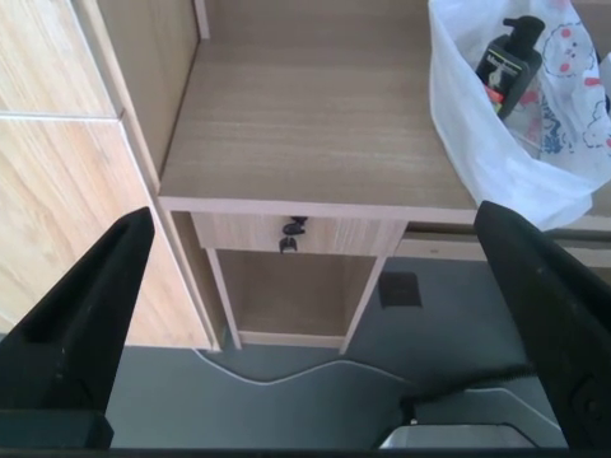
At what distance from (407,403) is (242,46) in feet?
2.93

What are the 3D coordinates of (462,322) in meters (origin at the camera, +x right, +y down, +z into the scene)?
(0.432, 0.261, 1.202)

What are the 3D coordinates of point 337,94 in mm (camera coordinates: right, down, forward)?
(45, -192, 617)

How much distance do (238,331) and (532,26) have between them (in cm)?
81.1

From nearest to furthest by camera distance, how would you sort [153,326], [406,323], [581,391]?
1. [581,391]
2. [153,326]
3. [406,323]

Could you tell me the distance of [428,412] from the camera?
1.06m

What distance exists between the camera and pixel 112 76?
0.39 meters

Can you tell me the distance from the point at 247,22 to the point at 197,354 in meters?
0.80

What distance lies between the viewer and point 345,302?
1038 mm

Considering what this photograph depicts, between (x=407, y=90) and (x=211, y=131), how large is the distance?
11.48 inches

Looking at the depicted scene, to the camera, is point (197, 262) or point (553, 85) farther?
point (197, 262)

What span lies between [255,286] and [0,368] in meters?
1.01

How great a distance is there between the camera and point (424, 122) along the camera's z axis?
59.5cm

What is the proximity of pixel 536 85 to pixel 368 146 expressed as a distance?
26.0cm

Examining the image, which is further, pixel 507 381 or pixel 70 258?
pixel 507 381

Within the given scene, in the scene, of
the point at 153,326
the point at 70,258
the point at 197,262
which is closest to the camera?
the point at 70,258

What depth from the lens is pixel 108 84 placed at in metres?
0.38

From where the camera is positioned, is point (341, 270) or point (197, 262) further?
point (341, 270)

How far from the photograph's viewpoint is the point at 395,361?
1.12 meters

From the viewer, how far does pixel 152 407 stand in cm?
100.1

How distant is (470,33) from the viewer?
62.0 centimetres

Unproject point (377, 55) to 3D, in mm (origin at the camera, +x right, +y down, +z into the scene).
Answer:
(111, -271, 676)

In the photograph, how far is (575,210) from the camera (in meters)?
0.49
